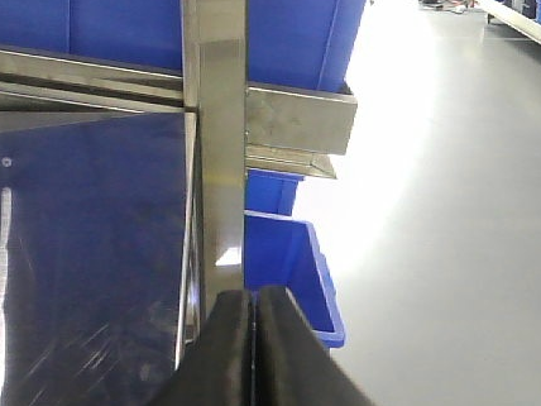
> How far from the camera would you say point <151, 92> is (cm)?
approx. 67.4 cm
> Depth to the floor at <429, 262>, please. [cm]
approx. 182.3 cm
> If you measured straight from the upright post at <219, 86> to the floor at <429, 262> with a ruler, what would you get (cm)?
approx. 132.0 cm
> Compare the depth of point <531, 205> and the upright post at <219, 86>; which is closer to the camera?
the upright post at <219, 86>
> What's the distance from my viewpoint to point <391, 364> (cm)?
approx. 145.2 cm
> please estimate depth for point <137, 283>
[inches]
approx. 15.2 in
